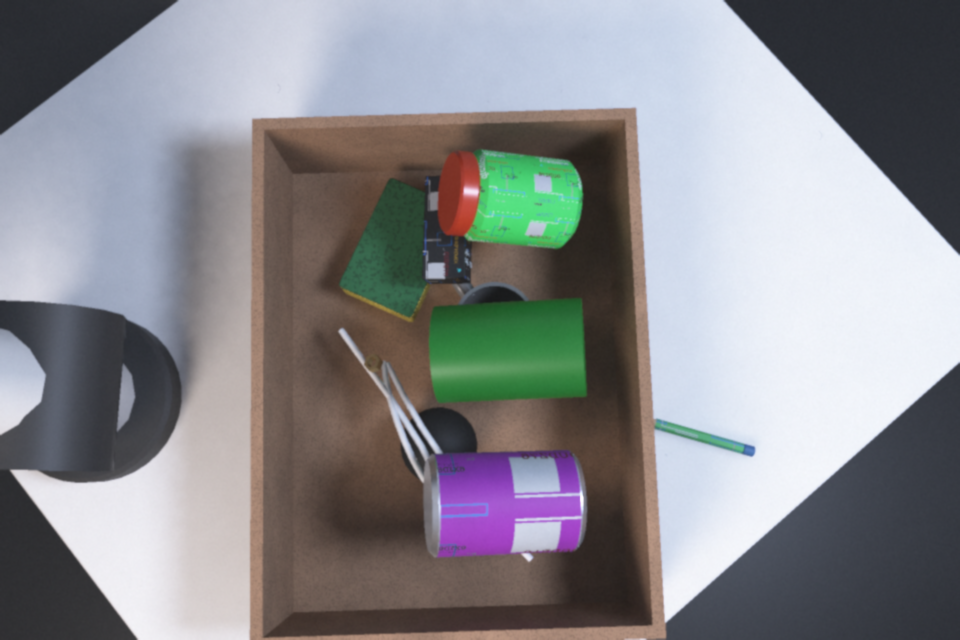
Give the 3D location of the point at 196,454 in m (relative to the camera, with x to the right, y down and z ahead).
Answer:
(-0.245, 0.116, 0.825)

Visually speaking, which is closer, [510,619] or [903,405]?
[510,619]

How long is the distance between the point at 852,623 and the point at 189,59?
4.250 feet

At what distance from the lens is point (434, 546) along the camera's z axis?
0.669 meters

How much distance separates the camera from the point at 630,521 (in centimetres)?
77.7

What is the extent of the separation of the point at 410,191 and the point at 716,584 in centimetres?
99.0

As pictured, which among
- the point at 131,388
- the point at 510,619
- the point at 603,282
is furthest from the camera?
the point at 603,282

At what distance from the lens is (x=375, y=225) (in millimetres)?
816

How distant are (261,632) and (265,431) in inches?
5.69

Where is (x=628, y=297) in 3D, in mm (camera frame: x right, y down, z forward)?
(117, -18, 753)

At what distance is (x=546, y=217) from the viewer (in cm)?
71.2

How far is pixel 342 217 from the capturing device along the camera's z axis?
853 millimetres

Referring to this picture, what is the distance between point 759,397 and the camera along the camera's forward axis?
2.733 feet

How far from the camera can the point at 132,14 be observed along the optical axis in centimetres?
85.5

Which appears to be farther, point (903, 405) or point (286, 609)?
point (903, 405)

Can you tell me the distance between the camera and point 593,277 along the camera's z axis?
0.845 m

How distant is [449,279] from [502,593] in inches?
10.67
